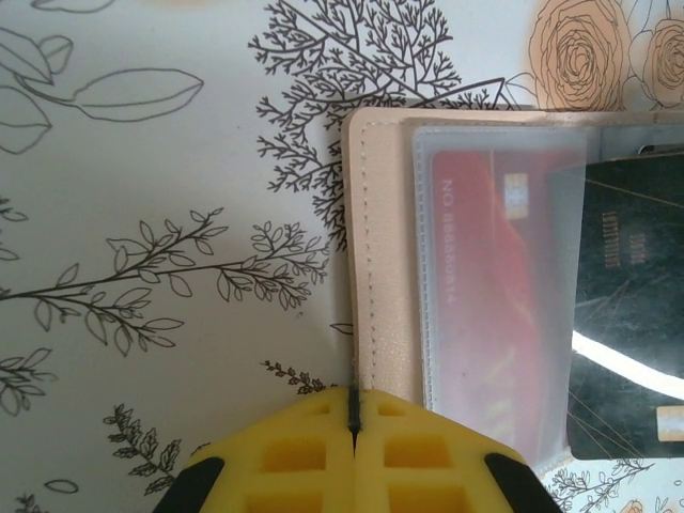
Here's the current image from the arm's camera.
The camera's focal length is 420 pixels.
What move in the plane perpendicular to the gripper's axis makes the tool tip face the black card @ (631, 283) head-on (m)? Answer in JSON. Use signs: + is right and down. Answer: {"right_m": 0.078, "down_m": -0.015}
What is the projected distance from the fingertips to the black card @ (631, 283) along the approach direction (m)? Answer in JSON. Answer: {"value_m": 0.031}
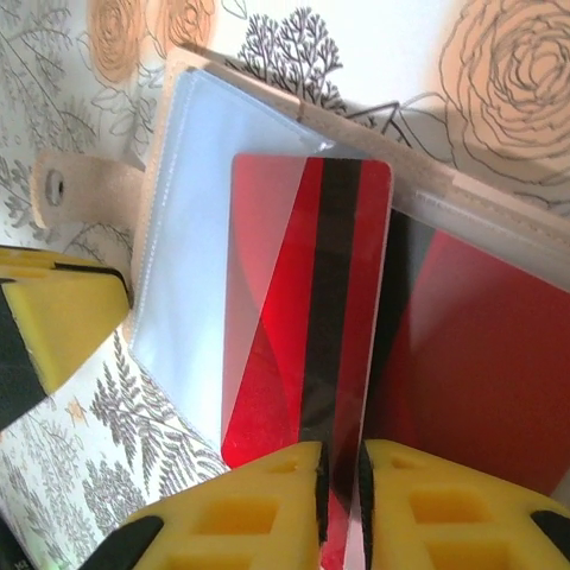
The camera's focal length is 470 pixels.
What move in the plane perpendicular to the gripper's axis makes the tool tip face the thin glossy red card @ (505, 371) head-on (m)? Answer in JSON. Count right and down as positive. Answer: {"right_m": 0.029, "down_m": -0.022}
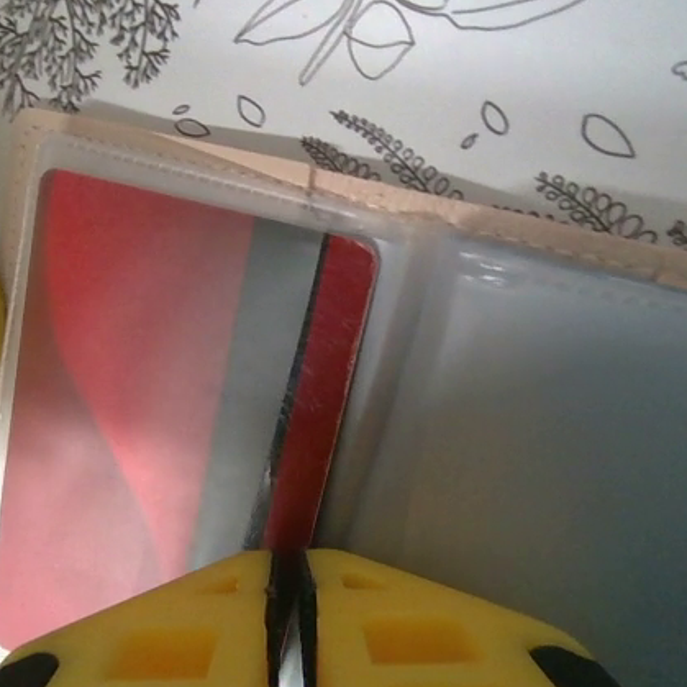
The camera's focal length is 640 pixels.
What move in the plane perpendicular to the gripper's axis makes the tool tip face the red credit card @ (187, 350) head-on (m)? Answer in JSON. Count right and down as positive. Answer: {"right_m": -0.015, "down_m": -0.029}
